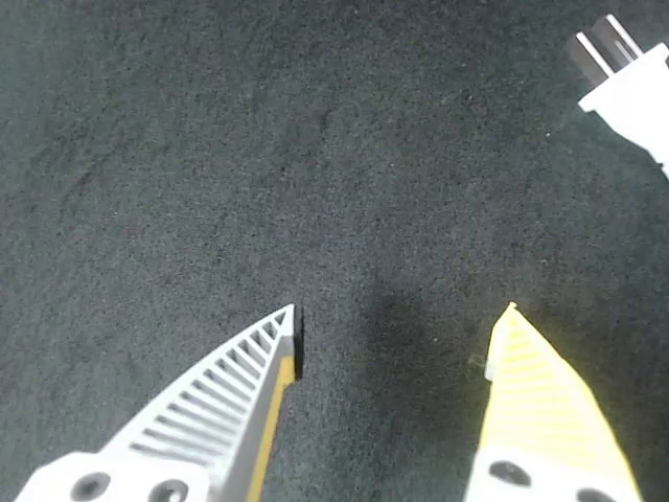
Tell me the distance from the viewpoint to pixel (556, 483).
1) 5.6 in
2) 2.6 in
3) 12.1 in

2

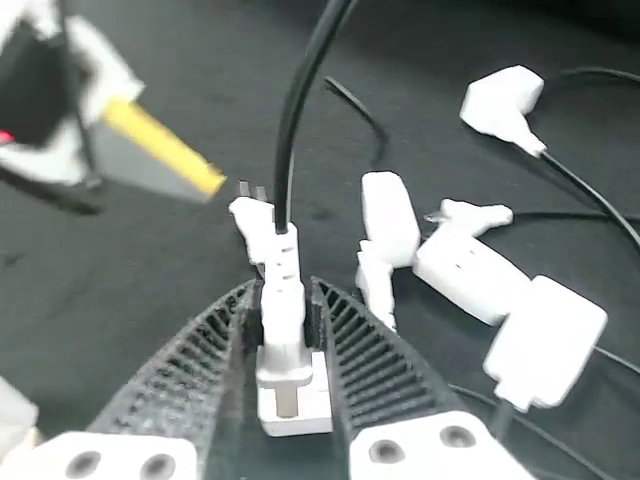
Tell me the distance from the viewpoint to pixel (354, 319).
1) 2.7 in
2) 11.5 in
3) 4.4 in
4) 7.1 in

3

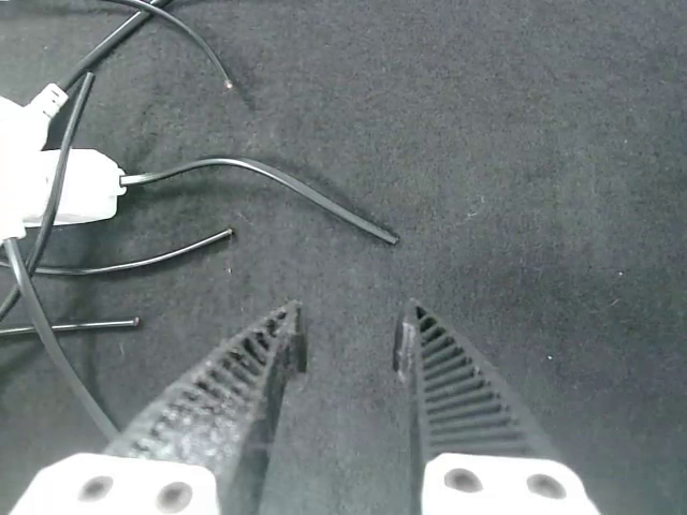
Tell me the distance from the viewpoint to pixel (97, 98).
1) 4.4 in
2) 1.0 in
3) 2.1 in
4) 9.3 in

4

